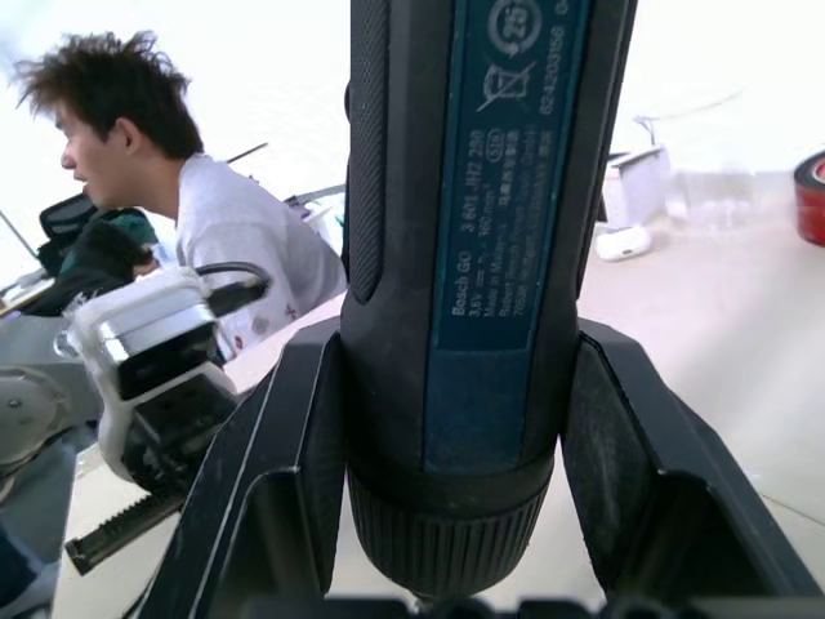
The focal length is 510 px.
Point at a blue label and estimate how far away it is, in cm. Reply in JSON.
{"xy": [517, 48], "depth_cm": 5.7}
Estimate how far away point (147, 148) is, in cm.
91.6
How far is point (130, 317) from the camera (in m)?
0.185
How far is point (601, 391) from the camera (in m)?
0.069
